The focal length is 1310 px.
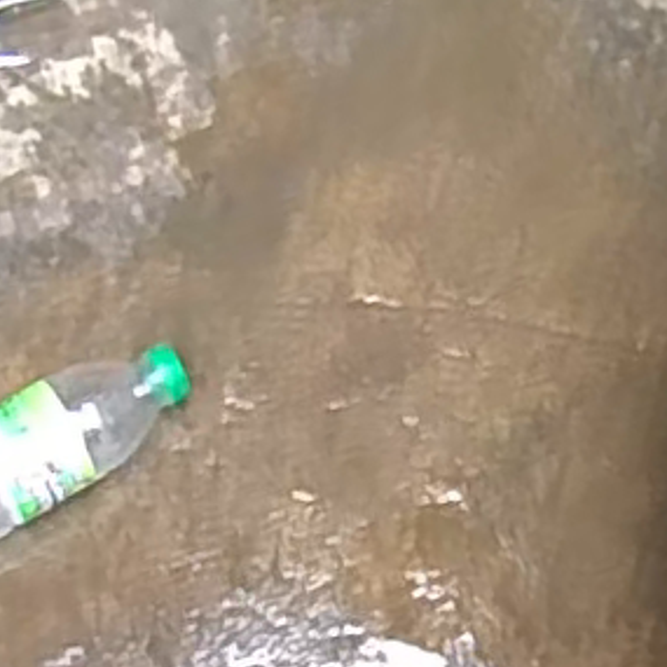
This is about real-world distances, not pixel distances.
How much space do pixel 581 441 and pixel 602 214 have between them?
143 millimetres

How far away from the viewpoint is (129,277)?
2.454 feet

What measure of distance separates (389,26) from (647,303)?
238 mm

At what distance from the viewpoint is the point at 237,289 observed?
75.1 centimetres

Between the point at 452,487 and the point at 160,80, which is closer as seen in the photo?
the point at 452,487

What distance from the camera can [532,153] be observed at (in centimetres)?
80.3

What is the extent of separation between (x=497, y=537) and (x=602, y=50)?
1.074ft

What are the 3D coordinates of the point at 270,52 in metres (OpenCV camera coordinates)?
(-0.040, -0.177, 0.813)

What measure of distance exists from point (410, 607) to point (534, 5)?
1.303 ft

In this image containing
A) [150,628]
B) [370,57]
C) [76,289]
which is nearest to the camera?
[150,628]

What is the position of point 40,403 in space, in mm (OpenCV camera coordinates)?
(-145, 34, 649)

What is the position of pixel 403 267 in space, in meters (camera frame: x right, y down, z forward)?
(0.041, -0.039, 0.762)

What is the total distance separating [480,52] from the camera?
82.8 centimetres

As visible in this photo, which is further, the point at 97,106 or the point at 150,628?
the point at 97,106

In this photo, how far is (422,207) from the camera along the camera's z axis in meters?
0.778

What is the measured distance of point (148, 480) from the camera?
0.702 metres

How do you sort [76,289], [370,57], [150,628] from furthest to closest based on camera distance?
[370,57] > [76,289] > [150,628]

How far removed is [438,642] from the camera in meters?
0.684

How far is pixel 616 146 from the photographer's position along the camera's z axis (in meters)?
0.810

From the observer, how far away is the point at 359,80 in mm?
810

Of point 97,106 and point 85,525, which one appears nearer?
point 85,525

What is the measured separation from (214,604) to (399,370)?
0.164 m

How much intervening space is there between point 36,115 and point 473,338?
0.295 metres
